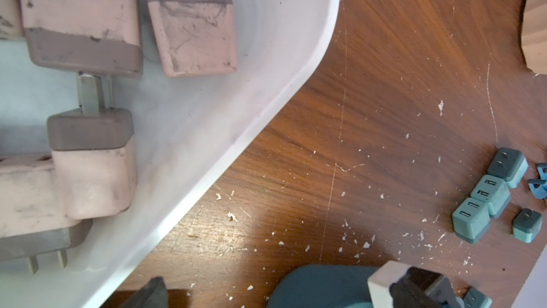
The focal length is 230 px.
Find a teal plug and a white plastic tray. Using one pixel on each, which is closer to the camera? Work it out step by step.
Teal plug: pixel (490, 192), depth ~ 31.4 cm
White plastic tray: pixel (200, 119), depth ~ 14.9 cm
Comparison: 14.9 < 31.4
Closer: white plastic tray
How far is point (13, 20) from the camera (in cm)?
9.2
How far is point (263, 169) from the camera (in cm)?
18.7
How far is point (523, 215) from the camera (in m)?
0.420
